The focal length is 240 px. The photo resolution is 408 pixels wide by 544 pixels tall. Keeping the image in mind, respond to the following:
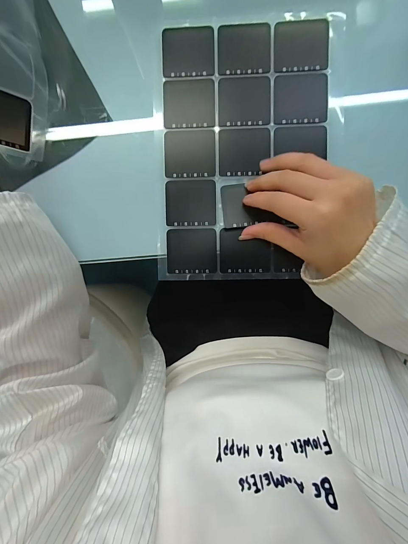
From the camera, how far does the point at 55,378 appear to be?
268 mm

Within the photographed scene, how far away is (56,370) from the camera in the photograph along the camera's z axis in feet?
0.900

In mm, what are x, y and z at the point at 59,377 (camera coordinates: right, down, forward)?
(-162, 118, 270)

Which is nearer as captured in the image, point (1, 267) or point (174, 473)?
point (174, 473)

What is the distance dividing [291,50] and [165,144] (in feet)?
0.536

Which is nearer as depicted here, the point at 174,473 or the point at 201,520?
the point at 201,520

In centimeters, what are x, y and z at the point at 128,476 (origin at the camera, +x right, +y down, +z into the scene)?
(-5.7, 15.3, 18.1)

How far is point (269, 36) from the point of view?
0.253m

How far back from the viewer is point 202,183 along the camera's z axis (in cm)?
26.6

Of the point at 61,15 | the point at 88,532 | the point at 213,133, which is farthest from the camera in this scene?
the point at 61,15

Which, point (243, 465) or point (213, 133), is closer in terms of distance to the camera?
point (243, 465)

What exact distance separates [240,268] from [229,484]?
187 mm

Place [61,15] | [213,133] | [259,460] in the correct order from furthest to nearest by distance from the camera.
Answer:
[61,15]
[213,133]
[259,460]

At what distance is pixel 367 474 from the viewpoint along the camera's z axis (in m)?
0.160

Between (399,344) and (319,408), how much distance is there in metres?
0.106

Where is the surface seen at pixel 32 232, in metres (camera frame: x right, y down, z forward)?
(-0.164, -0.038, 0.230)

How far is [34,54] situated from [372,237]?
1.225 feet

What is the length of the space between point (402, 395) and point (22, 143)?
0.459 meters

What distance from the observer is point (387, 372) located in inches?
9.98

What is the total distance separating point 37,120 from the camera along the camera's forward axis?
25.7cm

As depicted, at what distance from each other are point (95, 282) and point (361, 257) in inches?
27.15

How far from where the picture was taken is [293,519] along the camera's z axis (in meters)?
0.157

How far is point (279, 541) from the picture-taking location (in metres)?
0.148
